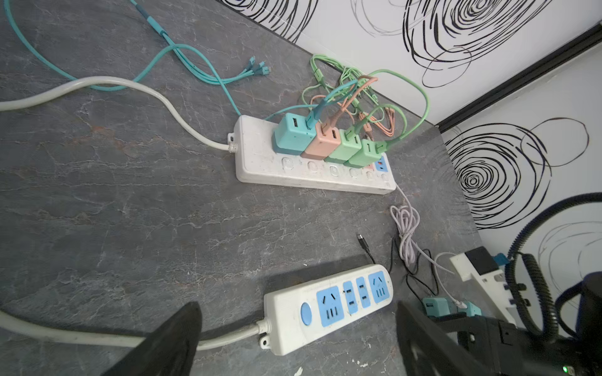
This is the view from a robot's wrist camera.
I'm about to grab the teal plug near x=293, y=135. How wide is it? Give it in centimetres. Answer: Best guess: 4.3 cm.
Judging from the image, how far is the small power strip near x=308, y=310 from the teal plug near x=293, y=135? Give it in centimetres. Answer: I'd say 18.2 cm.
Give the depth of the small power strip near x=308, y=310 relative to the camera. Give it in centimetres. Answer: 22.5 cm or so.
